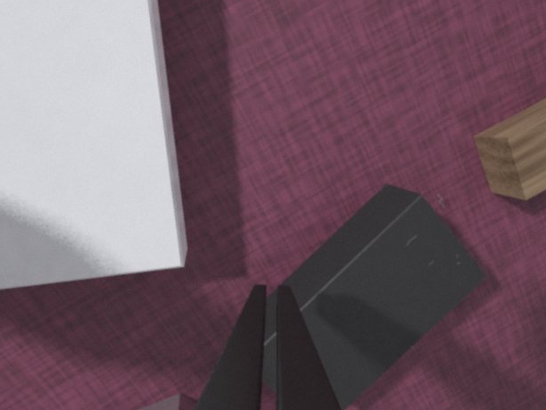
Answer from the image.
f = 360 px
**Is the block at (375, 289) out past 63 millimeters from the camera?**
yes

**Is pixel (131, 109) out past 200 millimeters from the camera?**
no

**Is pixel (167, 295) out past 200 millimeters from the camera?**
no

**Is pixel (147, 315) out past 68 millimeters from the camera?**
yes

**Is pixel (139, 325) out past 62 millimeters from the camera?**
yes

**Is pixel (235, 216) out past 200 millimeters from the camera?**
no

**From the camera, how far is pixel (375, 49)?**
Roughly 130 millimeters.

